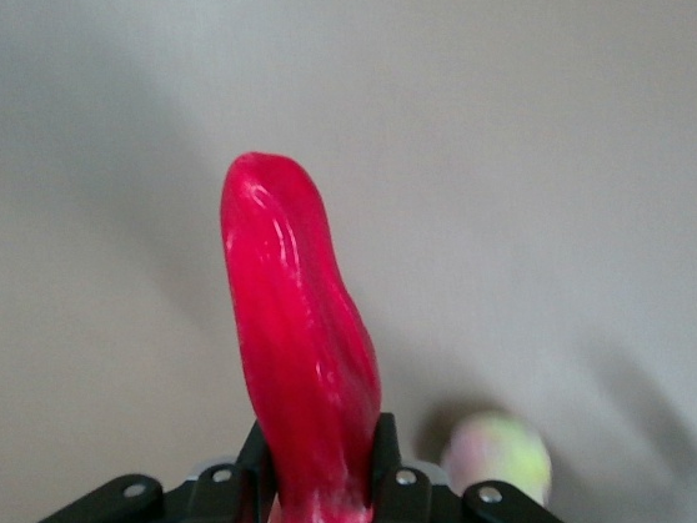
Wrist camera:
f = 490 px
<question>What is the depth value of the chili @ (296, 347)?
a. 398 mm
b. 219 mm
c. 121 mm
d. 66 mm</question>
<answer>c.</answer>
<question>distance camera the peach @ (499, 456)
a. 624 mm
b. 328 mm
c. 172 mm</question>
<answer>b.</answer>
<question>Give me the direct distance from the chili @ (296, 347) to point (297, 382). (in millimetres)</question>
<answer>9 mm</answer>
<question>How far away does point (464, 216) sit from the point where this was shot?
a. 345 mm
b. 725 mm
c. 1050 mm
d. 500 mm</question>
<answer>a.</answer>
